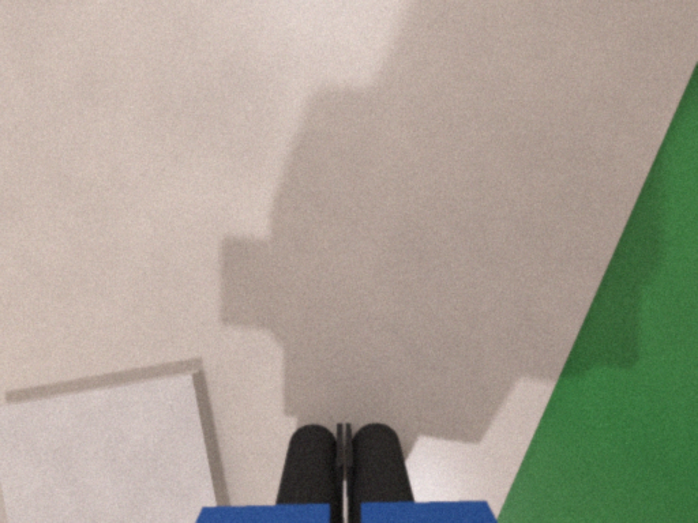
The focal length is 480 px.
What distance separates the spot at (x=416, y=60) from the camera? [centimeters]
12.3 cm
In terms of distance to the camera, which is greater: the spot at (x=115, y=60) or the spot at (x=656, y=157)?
the spot at (x=115, y=60)
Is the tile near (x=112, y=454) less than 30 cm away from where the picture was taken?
yes
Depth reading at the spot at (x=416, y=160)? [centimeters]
12.3 cm
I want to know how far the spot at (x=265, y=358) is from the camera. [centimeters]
13.1 cm
